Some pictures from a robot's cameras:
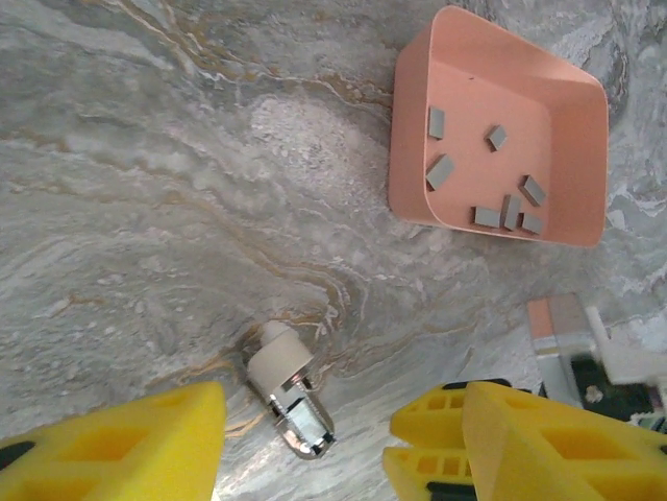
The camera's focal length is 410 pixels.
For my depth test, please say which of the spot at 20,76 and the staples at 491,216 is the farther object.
the staples at 491,216
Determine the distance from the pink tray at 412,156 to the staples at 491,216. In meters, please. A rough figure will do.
0.10 meters
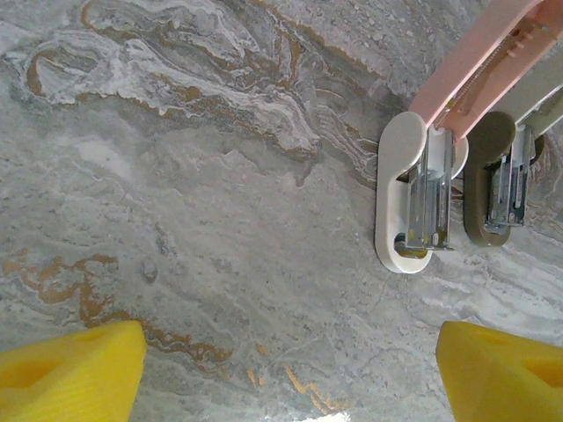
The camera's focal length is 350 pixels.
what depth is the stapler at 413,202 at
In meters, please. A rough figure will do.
0.14 meters
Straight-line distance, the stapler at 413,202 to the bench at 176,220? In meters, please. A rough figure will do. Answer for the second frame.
0.09 meters
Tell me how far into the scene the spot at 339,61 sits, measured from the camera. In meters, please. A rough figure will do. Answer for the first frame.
0.25 meters
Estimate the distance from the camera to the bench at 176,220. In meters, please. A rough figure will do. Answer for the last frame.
0.11 meters
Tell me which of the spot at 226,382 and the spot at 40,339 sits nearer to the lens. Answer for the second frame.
the spot at 40,339
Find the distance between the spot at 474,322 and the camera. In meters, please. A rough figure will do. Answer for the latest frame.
0.17 meters
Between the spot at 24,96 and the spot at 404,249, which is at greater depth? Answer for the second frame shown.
the spot at 404,249
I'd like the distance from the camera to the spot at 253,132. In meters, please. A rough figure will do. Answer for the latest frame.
0.13 meters
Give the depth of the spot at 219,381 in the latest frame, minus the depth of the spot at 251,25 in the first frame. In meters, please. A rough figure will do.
-0.11 meters
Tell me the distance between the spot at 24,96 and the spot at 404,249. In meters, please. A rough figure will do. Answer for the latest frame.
0.14 meters
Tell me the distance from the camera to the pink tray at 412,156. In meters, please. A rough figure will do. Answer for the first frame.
0.24 meters
